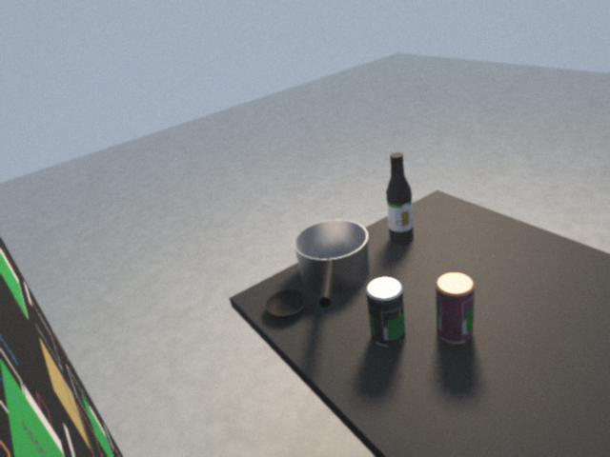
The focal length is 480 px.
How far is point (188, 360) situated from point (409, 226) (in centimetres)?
135.6

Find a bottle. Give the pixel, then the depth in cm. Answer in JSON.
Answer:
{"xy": [399, 204], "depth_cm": 114.1}

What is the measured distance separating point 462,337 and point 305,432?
1033 mm

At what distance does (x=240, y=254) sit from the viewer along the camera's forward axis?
9.226 ft

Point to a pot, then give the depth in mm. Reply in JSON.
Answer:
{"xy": [329, 247], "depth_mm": 1205}

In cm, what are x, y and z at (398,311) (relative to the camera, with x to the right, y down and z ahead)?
(17.0, 15.1, 87.2)

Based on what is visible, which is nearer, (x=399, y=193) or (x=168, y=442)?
(x=399, y=193)

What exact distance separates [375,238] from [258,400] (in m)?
0.97

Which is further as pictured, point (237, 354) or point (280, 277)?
point (237, 354)

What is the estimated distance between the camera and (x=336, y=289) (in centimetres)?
107.1

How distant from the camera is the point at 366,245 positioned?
1.07 meters

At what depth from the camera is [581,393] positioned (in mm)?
764

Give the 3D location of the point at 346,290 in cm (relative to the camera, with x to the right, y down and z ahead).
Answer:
(9.3, 14.0, 107.6)

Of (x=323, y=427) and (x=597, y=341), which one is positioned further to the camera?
(x=323, y=427)

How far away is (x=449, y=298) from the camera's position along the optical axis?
2.750 ft

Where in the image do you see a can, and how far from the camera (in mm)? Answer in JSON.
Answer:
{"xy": [386, 311], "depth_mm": 863}

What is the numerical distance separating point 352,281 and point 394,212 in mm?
211

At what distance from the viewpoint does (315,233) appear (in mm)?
1178

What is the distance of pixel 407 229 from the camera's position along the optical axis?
46.42 inches

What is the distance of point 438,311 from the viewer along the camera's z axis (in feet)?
2.88
